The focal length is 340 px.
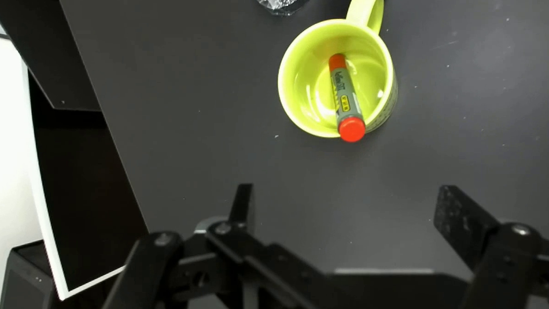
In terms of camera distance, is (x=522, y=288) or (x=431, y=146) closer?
(x=522, y=288)

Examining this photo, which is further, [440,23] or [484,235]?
[440,23]

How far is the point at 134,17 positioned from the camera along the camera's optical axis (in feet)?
1.46

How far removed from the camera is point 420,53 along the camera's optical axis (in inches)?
12.40

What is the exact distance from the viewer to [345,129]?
22.7cm

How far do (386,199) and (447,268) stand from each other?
8.6 cm

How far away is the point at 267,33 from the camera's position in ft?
1.23

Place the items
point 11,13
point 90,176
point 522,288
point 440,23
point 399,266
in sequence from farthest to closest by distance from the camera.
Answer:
point 90,176, point 11,13, point 399,266, point 440,23, point 522,288

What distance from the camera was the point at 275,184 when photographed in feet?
1.26

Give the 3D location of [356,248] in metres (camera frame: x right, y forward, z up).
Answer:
(0.087, 0.354, -0.099)

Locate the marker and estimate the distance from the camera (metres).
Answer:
(344,96), 0.251 metres

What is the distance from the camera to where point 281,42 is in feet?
1.21

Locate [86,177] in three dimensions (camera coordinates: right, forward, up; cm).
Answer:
(-57.1, 104.5, -6.9)

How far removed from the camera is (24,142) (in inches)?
35.47

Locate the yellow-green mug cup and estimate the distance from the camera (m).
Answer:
(289, 80), 0.277 m

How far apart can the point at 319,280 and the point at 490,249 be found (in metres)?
0.05

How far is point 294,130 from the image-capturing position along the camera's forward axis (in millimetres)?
370

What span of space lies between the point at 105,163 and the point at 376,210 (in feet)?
3.36

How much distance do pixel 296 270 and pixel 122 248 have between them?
45.42 inches
